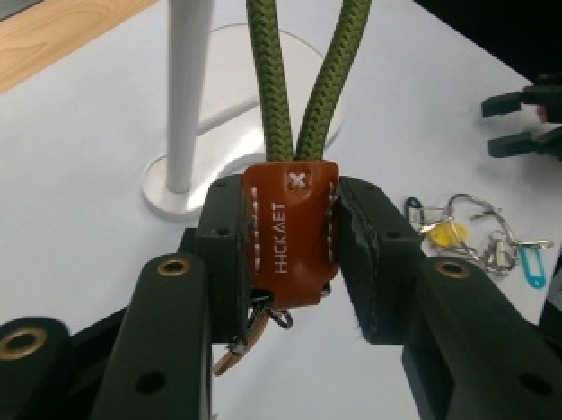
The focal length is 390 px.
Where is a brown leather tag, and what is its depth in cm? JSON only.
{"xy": [289, 187], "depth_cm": 10.3}
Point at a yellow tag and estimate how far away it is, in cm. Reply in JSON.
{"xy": [442, 237], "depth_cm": 37.1}
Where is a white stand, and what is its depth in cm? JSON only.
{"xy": [227, 148], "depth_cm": 34.7}
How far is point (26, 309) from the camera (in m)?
0.268
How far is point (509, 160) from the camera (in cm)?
45.2
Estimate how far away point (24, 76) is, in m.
0.364
